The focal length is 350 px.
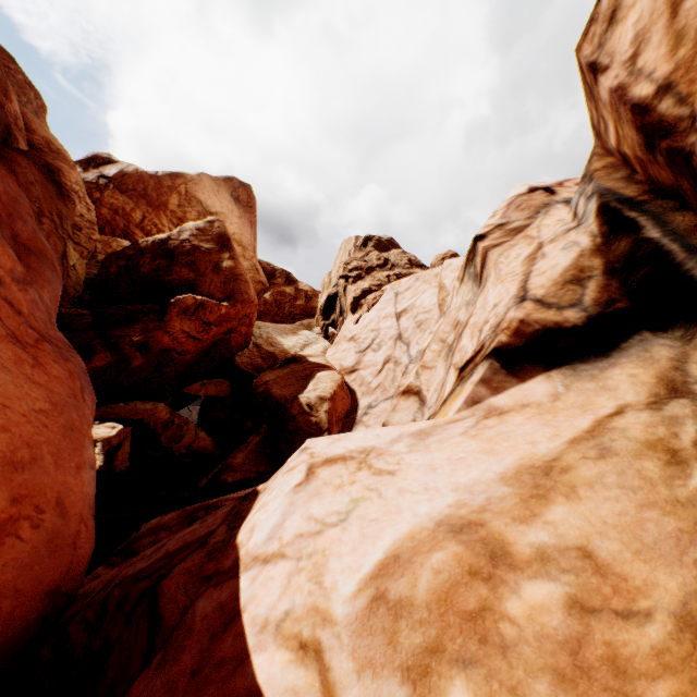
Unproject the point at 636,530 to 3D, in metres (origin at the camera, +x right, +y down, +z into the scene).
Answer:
(2.64, 1.67, 3.20)

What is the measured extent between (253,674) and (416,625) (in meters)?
1.41

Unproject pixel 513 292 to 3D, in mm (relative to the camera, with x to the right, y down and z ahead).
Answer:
(2868, -975, 6059)

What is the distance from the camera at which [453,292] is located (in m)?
10.2

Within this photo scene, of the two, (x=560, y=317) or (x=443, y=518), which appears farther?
(x=560, y=317)

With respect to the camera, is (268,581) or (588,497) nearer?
(588,497)

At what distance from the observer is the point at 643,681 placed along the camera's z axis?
2.49 metres

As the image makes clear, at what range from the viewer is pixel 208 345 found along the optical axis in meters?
23.9

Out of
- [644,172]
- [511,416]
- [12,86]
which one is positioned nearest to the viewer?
[511,416]

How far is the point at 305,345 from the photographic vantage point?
98.3ft

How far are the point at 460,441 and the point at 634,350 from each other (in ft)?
9.19

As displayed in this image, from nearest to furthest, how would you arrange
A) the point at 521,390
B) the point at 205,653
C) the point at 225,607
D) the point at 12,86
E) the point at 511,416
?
the point at 205,653 < the point at 225,607 < the point at 511,416 < the point at 521,390 < the point at 12,86

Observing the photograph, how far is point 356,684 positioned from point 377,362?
20.2 metres

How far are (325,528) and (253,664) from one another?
143 cm

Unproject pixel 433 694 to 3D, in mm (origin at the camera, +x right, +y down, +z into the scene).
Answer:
(644, 2606, 2627)

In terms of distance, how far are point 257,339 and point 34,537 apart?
81.8ft

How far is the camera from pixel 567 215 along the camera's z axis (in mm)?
7223

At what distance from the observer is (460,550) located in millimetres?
3303

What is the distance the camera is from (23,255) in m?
8.21

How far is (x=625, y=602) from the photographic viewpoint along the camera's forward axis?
2840mm

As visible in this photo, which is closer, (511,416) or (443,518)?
(443,518)

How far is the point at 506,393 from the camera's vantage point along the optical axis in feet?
17.7

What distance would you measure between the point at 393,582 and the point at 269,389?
69.6 feet
